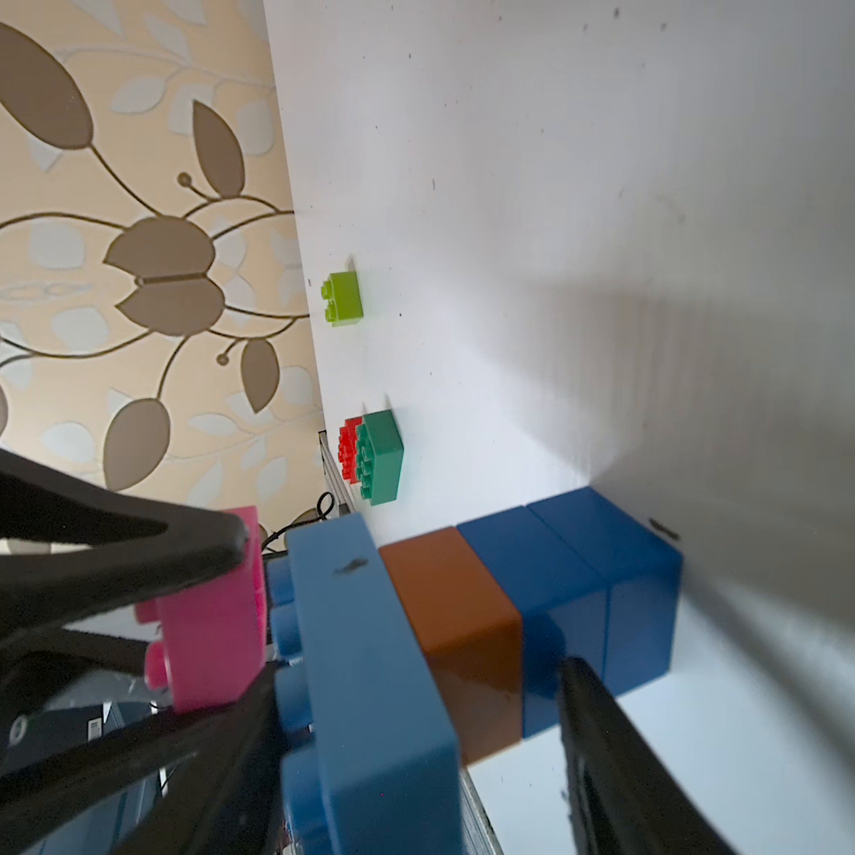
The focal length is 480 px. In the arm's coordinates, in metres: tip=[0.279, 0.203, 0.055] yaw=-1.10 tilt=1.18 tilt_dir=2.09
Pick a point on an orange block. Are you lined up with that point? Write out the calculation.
Orange block: pixel (464, 635)
Going straight down, the gripper lands at: (631, 607)
Offset right in the image ≈ 0.009 m (as if seen from straight overhead; perspective puts the point's pixel left of the landing spot)
Offset up in the image ≈ 0.024 m (as if seen from straight overhead; perspective puts the point's pixel below the landing spot)
Image right, in the arm's axes = (cos(yaw), sin(yaw)) = (cos(-1.10), sin(-1.10)) = (0.454, -0.891)
Image up, in the arm's axes = (-sin(yaw), cos(yaw)) = (0.891, 0.454)
Move = offset right * image right + offset up * image up = 0.009 * (0.454, -0.891) + 0.024 * (0.891, 0.454) = (0.025, 0.003) m
New position = tip + move = (0.279, 0.203) + (0.025, 0.003) = (0.304, 0.206) m
Distance to move = sqrt(0.025^2 + 0.003^2) = 0.025 m
Lined up (within 0.02 m)? 0.025 >= 0.02, so no
